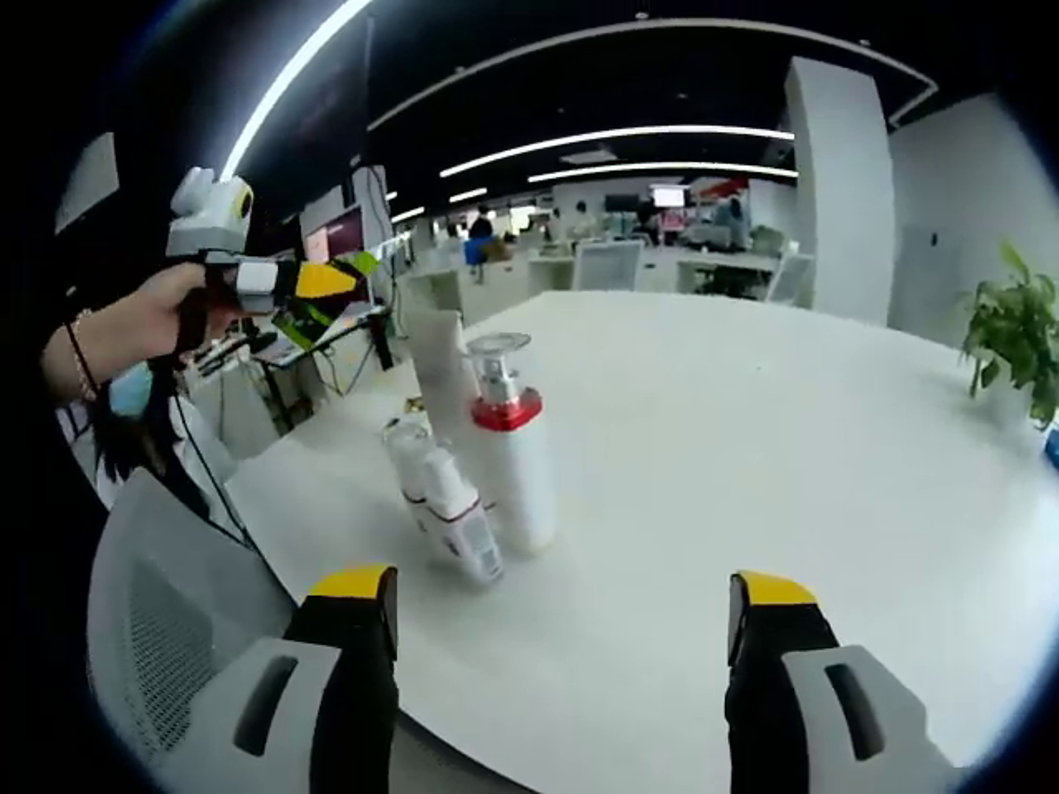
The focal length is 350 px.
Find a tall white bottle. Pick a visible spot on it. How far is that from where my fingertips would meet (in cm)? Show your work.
Where the fingertips would meet: at (580, 555), depth ≈ 12.8 cm
Tall white bottle: at (513, 462), depth ≈ 21.4 cm
Forward = object depth - fingertip depth = 21.4 - 12.8 = 8.6 cm
Right of the fingertips ≈ -3.5 cm
Down from the fingertips ≈ -2.5 cm
Straight-line distance = sqrt(forward^2 + right^2 + down^2) = sqrt(8.6^2 + (-3.5)^2 + (-2.5)^2) = 9.6 cm
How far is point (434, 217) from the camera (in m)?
4.538
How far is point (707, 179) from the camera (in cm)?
409.1
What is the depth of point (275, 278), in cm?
18.2
